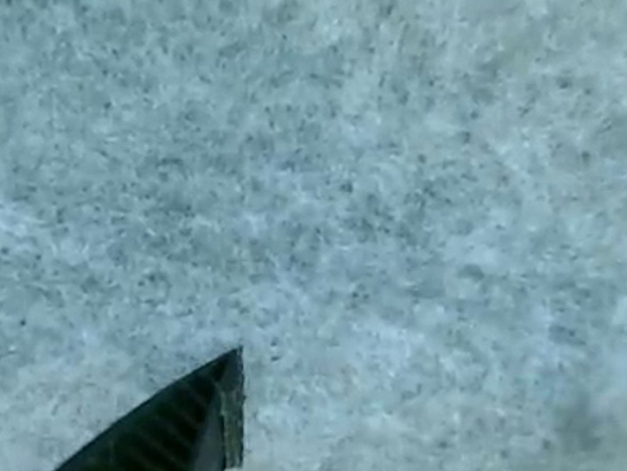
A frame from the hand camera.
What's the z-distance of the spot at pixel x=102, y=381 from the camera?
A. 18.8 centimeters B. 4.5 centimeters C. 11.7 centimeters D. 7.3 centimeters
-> C
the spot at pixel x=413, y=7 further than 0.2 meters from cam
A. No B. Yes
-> A
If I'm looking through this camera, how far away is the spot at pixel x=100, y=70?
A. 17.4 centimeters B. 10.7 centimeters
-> B
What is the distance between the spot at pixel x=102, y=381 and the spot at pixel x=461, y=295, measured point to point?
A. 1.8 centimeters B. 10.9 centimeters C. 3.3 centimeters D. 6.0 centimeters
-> D
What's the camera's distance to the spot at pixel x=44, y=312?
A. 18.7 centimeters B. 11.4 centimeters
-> B
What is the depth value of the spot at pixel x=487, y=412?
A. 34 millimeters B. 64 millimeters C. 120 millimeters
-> C
